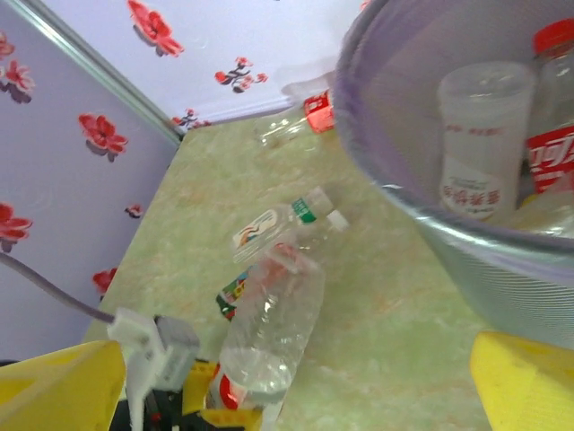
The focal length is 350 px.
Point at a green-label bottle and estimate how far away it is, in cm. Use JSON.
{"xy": [282, 224], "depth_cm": 49.7}
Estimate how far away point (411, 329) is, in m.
0.390
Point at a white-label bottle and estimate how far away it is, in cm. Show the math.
Location: (480, 143)
Edges: (444, 133), (524, 146)
Span in the image = √((524 − 444)² + (146 − 133)²) = 81 px
True span ≈ 6.3 cm
Depth = focal length × true span / span in the image = 350 × 6.3 / 81 = 27.2 cm
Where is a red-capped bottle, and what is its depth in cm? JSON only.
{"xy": [552, 116], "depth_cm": 26.0}
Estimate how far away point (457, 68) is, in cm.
29.3
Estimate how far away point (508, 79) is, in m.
0.269
